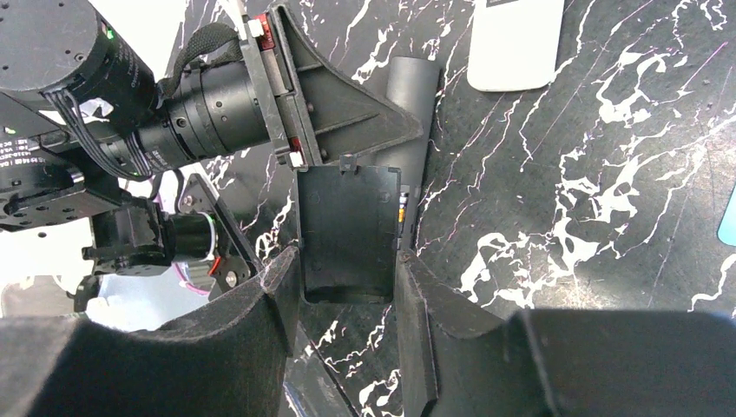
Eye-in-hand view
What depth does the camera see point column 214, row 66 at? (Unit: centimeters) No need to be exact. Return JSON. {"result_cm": 24}
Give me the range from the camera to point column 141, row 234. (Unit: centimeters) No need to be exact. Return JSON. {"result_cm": 40}
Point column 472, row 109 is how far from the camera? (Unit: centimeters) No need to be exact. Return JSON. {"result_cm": 27}
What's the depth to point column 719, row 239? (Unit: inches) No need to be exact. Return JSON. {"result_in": 7}
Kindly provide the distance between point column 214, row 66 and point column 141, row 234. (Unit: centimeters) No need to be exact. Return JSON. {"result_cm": 24}
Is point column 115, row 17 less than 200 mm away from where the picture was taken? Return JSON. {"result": false}
